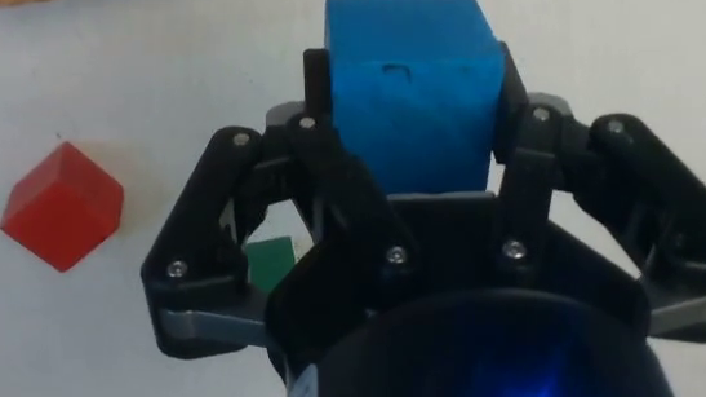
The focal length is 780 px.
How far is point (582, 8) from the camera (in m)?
0.492
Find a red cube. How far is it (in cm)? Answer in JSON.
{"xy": [65, 208], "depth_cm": 46.2}
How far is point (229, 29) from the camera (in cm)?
47.1
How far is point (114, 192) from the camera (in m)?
0.502
